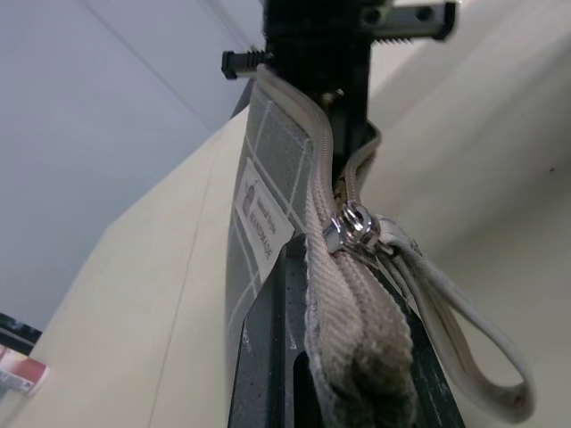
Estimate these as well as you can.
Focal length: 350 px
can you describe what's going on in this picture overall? a grey grid-patterned pouch with a beige zip is seen up close at the gripper, with dark mechanical parts above and below it. behind it is a pale cream surface and a plain greyish area, and a bit of something red and white shows at the lower left edge.
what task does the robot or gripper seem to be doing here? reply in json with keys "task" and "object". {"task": "handling a zippered pouch, possibly working its zip", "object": "grey grid-patterned pouch"}
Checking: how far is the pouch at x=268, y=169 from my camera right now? 133 mm.
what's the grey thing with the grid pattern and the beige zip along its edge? it looks like a zippered fabric pouch with a label on its side.
